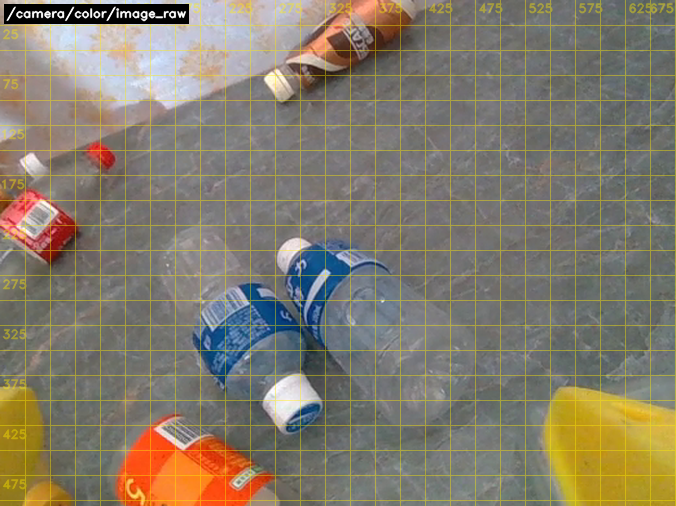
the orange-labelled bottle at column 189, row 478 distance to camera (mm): 268
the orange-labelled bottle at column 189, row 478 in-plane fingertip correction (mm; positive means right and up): -55, -168
